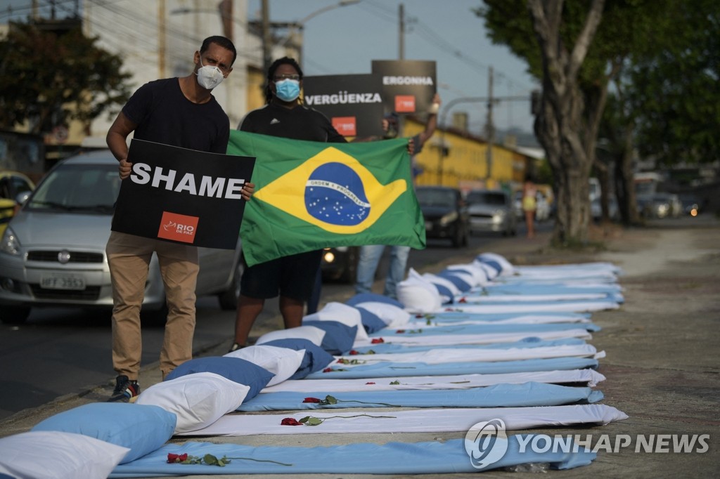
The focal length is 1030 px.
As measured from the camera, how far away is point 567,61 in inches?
856

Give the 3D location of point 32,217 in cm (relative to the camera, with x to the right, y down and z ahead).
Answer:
(-344, -23, 1084)

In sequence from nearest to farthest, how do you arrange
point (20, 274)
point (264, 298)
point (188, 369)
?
point (188, 369) → point (264, 298) → point (20, 274)

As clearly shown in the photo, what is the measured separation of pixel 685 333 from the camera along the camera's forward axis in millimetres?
8758

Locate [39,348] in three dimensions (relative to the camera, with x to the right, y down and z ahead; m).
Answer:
(-2.85, 0.96, 9.14)

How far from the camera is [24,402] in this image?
659 centimetres

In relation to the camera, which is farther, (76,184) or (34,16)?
(34,16)

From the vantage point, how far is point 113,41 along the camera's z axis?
182 feet

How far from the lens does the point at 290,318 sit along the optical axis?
7902mm

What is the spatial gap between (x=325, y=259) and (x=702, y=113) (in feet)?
96.4

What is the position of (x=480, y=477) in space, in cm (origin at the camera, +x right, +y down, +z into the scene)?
(50, 98, 424)

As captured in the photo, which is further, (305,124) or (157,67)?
(157,67)

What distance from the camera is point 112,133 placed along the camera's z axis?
19.6ft

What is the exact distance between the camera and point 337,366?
7.14m

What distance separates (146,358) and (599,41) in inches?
1024

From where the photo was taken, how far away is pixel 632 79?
43.3 metres

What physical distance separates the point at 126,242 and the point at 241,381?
3.62 feet

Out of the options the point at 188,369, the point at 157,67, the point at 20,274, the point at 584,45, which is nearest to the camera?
the point at 188,369

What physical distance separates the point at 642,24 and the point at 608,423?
89.7 feet

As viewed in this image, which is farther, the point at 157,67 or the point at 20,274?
the point at 157,67

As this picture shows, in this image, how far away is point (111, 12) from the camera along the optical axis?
54.0m

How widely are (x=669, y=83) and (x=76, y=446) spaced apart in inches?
1614

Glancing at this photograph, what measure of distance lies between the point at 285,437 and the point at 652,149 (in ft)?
135
